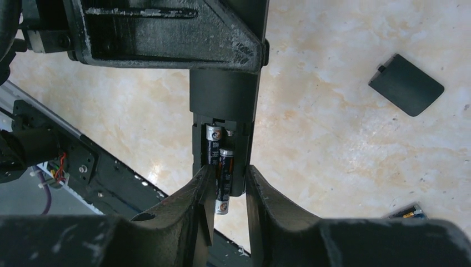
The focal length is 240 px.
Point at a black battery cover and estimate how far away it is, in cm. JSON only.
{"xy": [406, 84], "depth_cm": 23.7}
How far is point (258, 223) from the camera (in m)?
0.088
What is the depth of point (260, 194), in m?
0.094
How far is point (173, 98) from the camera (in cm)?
33.6
